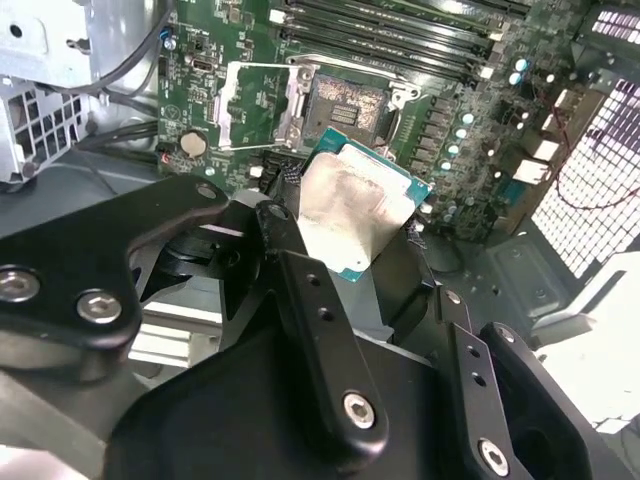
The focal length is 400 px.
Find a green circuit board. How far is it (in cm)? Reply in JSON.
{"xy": [216, 32], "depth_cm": 27.7}
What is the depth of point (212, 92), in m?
0.301
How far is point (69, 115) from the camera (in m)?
0.300
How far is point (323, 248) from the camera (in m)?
0.155
